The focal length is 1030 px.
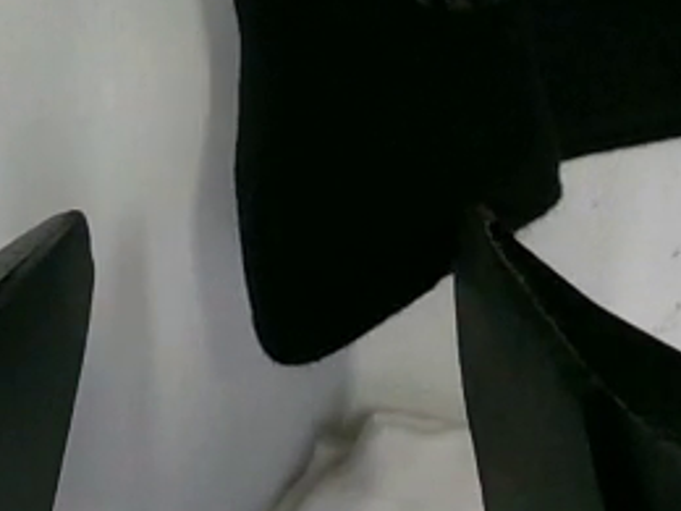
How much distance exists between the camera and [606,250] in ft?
0.671

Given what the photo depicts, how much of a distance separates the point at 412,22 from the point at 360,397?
8.3 centimetres

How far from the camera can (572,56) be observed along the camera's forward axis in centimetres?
17.7

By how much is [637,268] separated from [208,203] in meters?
0.086

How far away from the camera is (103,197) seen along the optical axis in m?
0.180

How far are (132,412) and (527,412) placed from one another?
0.113 meters

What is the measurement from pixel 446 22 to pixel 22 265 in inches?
2.82

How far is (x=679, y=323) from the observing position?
0.705 feet

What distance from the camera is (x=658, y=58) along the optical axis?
180 mm

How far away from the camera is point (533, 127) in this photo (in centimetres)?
15.7

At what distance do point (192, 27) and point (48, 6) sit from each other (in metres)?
0.024

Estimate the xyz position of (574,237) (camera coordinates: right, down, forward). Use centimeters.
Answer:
(4.5, -0.4, 20.2)

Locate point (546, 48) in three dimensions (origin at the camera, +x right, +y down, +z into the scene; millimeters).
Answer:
(35, -36, 175)

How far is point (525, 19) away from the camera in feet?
0.550

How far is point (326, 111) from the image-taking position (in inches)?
6.09

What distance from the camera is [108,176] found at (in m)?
0.178

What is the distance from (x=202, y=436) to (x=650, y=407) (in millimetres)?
132

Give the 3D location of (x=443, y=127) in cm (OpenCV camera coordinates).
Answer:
(1.5, -1.9, 15.4)

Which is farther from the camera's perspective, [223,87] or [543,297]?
[223,87]
